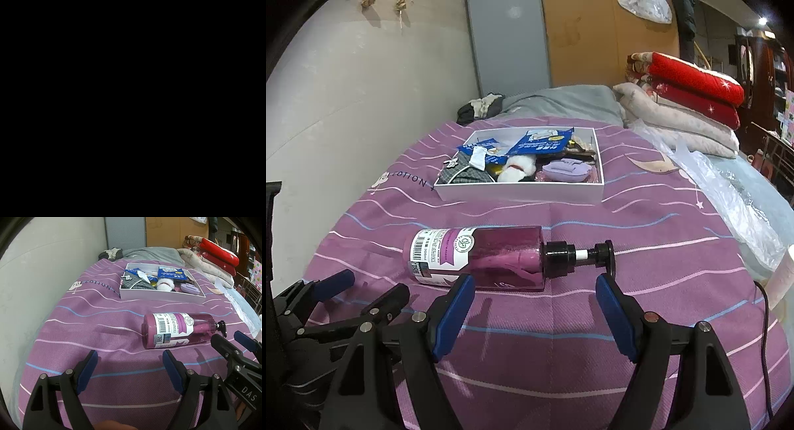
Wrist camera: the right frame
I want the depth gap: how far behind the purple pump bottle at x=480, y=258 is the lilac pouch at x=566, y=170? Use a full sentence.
Behind the purple pump bottle at x=480, y=258, at a greater camera distance, sits the lilac pouch at x=566, y=170, by 10.7 centimetres.
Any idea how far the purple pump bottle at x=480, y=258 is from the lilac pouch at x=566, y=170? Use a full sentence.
From the purple pump bottle at x=480, y=258 to the lilac pouch at x=566, y=170 it is 16.7 centimetres.
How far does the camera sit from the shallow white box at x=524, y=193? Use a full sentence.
Judging by eye, the shallow white box at x=524, y=193 is 28.4 centimetres from the camera.
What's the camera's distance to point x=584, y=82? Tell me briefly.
The distance from the camera to point x=584, y=82 is 90.4 centimetres.
